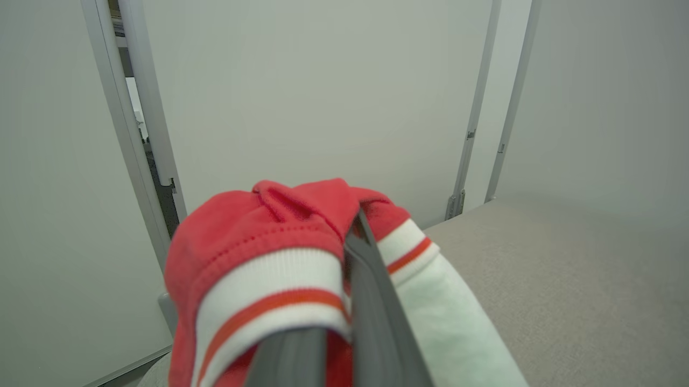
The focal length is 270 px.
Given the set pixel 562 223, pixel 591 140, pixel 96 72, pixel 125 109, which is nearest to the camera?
pixel 96 72

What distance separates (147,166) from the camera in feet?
1.600

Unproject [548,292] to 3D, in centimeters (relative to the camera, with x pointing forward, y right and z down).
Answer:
(42.2, 34.1, 16.9)

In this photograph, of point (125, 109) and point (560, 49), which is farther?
point (560, 49)

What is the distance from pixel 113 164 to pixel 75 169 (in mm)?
53

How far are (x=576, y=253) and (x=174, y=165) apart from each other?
32.69 inches

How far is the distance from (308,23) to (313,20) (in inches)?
0.58

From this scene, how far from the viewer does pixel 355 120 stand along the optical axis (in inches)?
28.39

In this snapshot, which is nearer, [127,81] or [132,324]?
[127,81]

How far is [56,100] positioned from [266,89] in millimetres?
338

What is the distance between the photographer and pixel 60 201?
1.380ft

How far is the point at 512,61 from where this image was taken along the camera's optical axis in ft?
2.891

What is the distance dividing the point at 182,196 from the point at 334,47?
0.473m

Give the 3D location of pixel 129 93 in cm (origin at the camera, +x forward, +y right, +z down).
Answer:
(43.4, -36.1, -16.7)

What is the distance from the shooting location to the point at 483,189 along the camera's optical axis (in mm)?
1122

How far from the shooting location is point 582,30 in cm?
70.5

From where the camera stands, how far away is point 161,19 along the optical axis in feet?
1.369

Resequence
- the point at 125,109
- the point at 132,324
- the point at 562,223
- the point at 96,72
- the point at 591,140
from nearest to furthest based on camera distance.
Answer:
the point at 96,72, the point at 125,109, the point at 132,324, the point at 562,223, the point at 591,140

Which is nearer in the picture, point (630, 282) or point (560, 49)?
point (630, 282)

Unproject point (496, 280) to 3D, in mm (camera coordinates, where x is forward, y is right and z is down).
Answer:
(448, 266, 155)

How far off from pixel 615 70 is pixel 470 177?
1.918 feet

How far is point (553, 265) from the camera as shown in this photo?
0.484 meters

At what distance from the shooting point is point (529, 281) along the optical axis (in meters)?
0.444
